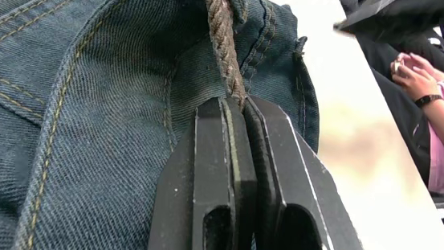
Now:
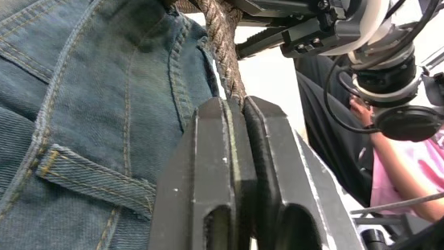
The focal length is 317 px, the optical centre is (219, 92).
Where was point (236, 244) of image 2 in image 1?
on the gripper
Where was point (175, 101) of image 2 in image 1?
hidden
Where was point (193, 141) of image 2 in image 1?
on the gripper
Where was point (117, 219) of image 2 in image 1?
out of view
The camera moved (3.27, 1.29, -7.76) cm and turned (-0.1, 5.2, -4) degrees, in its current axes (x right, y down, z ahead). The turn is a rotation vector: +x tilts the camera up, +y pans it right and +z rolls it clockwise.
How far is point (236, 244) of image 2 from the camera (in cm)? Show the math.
Same point in image 1: it moves with the camera, so can't triangulate
Depth ≈ 6.4 cm
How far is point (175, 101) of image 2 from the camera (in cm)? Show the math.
Same point in image 1: hidden, so can't triangulate
Depth ≈ 20.8 cm
